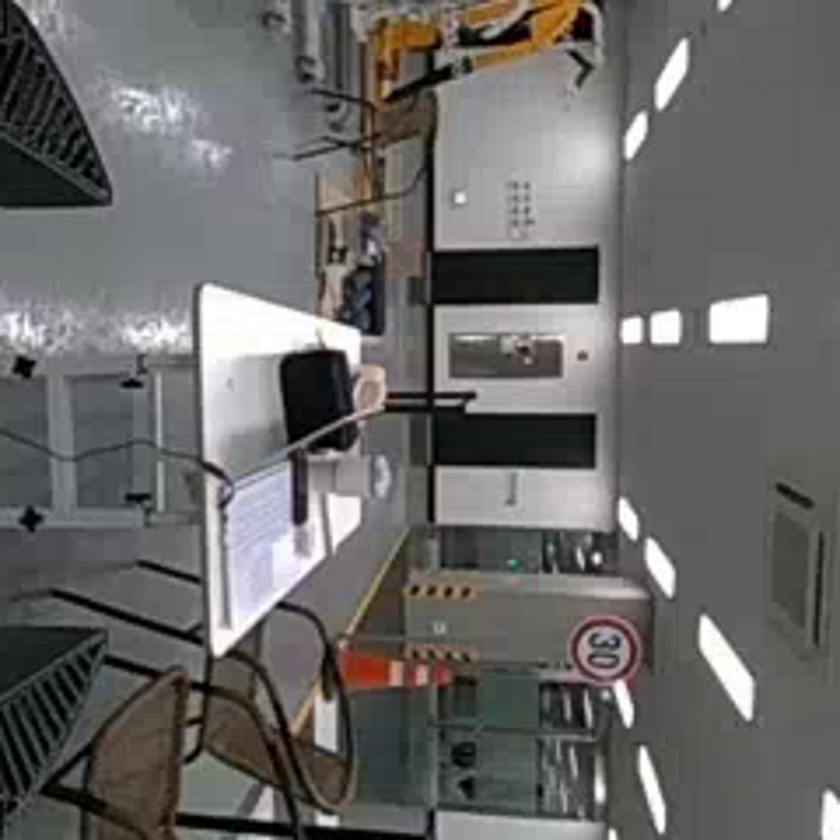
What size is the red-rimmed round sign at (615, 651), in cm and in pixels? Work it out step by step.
Physical size ≈ 44.0 cm
Opposite edges: (572, 651), (642, 651)
Apparent size = 642 − 572 = 70 px
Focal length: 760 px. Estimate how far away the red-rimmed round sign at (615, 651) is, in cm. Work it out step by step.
Distance from the camera = focal length × physical size ÷ apparent size = 760 × 44.0 ÷ 70 = 477.7 cm
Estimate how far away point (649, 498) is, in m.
7.91
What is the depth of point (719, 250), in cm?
558.1
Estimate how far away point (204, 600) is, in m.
1.18
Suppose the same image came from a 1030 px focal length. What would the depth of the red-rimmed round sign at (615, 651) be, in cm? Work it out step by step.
Distance from the camera = focal length × physical size ÷ apparent size = 1030 × 44.0 ÷ 70 = 647.4 cm
